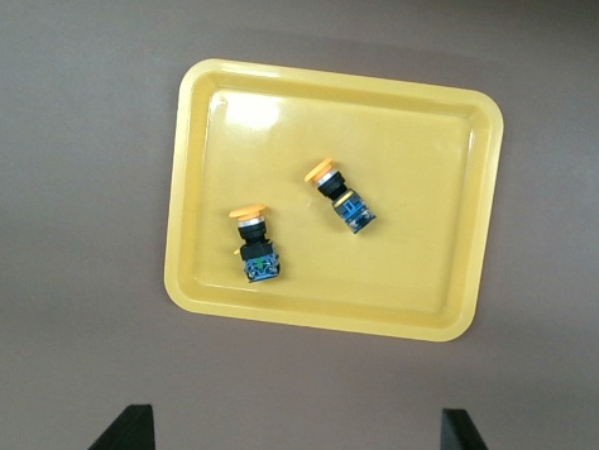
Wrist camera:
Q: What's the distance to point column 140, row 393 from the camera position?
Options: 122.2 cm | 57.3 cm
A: 57.3 cm
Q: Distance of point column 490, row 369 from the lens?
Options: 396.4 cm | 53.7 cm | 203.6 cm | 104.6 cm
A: 53.7 cm
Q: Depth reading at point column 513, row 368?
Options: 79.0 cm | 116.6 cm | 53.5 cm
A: 53.5 cm
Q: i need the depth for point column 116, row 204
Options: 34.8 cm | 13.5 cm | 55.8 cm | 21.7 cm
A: 55.8 cm
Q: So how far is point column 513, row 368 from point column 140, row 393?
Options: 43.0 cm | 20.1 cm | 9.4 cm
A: 43.0 cm
